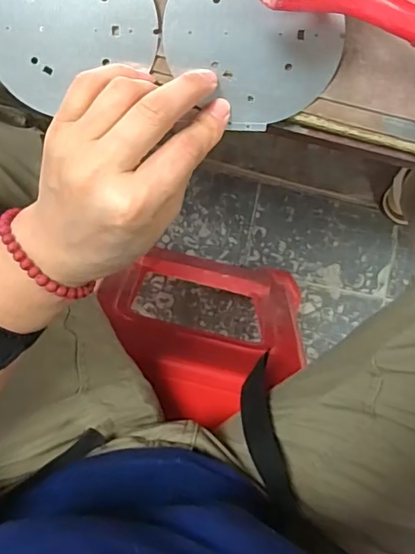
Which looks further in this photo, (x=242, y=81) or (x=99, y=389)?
(x=99, y=389)

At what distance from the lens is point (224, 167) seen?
2.483 ft

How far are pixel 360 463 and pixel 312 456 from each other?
0.04 metres

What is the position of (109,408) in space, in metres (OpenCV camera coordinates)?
(-0.082, 0.102, 0.454)

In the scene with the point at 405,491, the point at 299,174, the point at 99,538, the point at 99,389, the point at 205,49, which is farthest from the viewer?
the point at 299,174

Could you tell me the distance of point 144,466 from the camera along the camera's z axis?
41.1cm

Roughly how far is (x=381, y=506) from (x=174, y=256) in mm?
688

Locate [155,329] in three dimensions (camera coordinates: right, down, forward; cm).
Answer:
(-6.5, 5.7, 65.7)

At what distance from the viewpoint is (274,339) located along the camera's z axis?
0.70 m

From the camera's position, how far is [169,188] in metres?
0.23

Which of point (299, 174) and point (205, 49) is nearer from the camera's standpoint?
point (205, 49)

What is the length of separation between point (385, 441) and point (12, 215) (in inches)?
12.29

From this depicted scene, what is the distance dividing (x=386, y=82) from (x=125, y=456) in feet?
1.11

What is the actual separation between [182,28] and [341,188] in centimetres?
56.8

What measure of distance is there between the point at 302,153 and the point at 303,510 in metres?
0.49

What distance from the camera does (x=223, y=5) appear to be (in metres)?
0.24

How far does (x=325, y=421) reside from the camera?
0.44 metres

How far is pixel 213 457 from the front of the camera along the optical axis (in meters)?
0.46

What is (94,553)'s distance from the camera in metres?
0.28

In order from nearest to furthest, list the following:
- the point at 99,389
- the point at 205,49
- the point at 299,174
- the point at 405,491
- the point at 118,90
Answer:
the point at 118,90 < the point at 205,49 < the point at 405,491 < the point at 99,389 < the point at 299,174

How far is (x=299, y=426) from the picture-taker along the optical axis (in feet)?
1.49

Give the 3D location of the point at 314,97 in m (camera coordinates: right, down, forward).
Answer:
(0.059, -0.098, 0.259)

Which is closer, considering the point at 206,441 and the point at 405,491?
the point at 405,491
